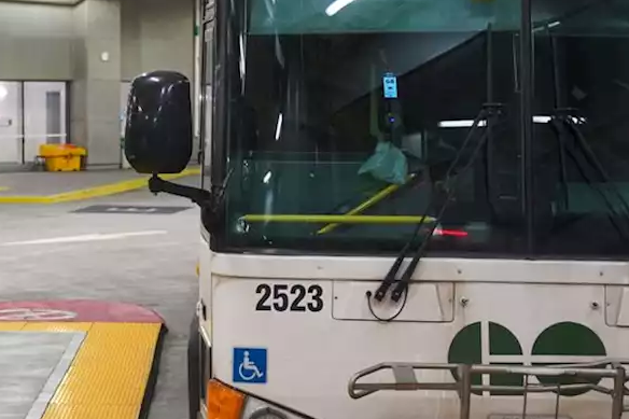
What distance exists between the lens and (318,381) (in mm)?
4968

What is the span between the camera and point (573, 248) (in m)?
5.01

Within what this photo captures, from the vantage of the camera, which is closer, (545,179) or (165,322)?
(545,179)

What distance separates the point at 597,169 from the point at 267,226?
114cm

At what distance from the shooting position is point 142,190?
30.9 meters

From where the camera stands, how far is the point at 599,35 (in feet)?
16.8

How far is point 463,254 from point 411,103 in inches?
21.7

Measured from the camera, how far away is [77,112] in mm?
38395

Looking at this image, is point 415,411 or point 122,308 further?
point 122,308

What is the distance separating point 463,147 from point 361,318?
2.26 ft

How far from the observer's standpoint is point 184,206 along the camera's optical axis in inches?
1061

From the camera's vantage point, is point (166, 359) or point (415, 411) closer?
point (415, 411)

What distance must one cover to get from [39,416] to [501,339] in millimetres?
4521

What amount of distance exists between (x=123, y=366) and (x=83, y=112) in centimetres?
2857

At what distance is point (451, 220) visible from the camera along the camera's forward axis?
16.4 ft

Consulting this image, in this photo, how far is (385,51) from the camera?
16.7ft

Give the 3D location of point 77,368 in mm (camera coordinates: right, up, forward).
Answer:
(-1687, -1136, 10189)

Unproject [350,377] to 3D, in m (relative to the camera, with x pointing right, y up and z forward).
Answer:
(0.12, -0.57, 4.95)

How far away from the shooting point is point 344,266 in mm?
4957

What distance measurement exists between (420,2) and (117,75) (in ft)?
113

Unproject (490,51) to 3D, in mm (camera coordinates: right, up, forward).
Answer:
(604, 546, 5074)
